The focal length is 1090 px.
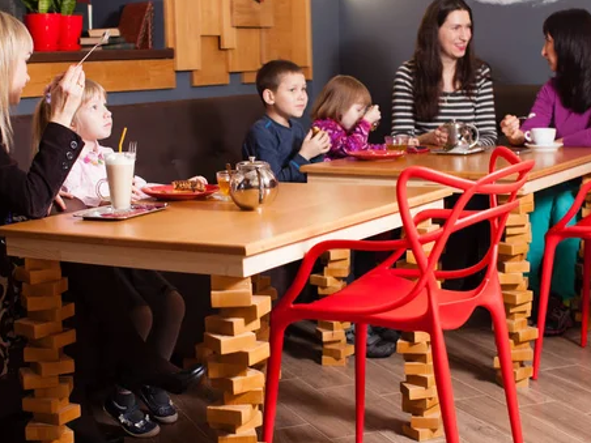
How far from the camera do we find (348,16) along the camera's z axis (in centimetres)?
543

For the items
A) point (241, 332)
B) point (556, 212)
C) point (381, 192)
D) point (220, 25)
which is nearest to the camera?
point (241, 332)

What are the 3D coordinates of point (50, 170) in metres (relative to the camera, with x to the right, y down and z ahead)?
(-0.56, -0.12, 2.49)

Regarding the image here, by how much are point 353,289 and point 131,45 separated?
6.88 ft

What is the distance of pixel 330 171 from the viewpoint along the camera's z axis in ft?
11.2

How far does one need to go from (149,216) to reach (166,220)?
0.08 metres

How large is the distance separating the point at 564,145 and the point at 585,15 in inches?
19.4

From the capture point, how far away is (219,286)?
2.19 meters

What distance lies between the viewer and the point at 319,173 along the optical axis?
343 cm

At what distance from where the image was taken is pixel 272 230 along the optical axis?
89.2 inches

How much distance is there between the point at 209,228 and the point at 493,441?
1.04m

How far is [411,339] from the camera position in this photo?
2.84 metres

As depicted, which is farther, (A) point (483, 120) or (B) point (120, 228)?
(A) point (483, 120)

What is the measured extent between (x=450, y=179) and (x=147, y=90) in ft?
7.97

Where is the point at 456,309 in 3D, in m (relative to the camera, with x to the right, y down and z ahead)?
(0.36, 0.19, 2.43)

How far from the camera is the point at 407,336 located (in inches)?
112

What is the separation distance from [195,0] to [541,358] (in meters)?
2.08

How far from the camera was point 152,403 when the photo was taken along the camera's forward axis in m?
3.03

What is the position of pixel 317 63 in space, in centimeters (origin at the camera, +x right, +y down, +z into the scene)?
(11, -77, 531)

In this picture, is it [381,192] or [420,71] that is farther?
[420,71]

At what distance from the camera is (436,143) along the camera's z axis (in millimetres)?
3877

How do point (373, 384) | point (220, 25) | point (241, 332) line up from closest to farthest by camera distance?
point (241, 332) < point (373, 384) < point (220, 25)

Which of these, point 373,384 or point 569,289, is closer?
point 373,384
